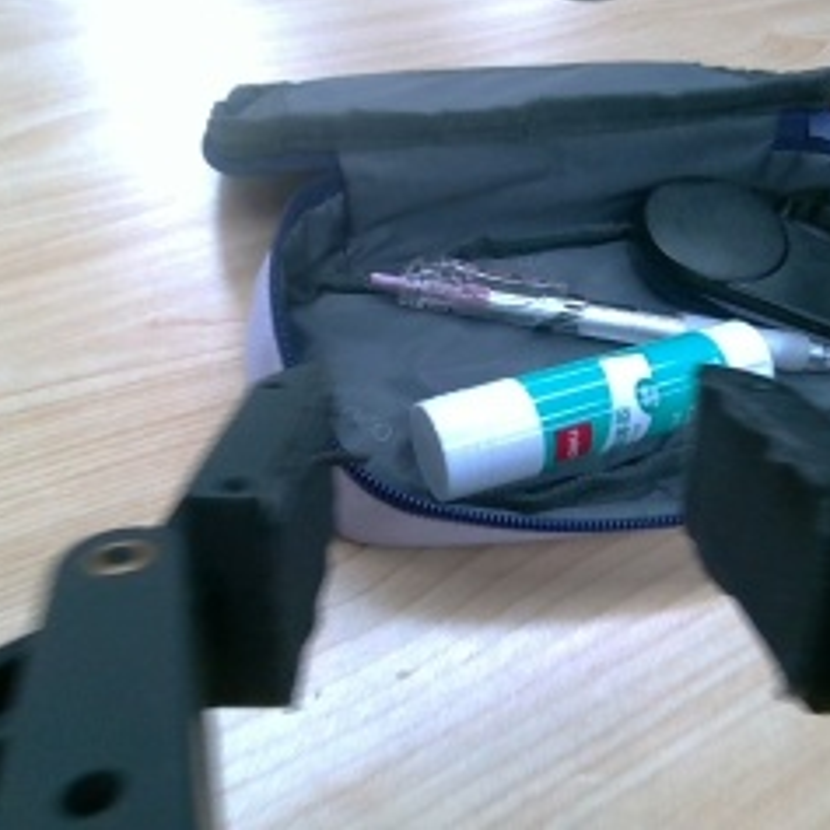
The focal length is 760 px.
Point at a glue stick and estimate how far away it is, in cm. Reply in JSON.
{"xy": [506, 429], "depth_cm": 18.5}
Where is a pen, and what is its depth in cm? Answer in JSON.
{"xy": [446, 285], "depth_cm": 23.3}
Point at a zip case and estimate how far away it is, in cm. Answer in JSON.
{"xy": [590, 176], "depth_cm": 24.1}
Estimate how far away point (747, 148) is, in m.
0.254
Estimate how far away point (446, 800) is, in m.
0.159
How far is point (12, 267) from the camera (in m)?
0.244
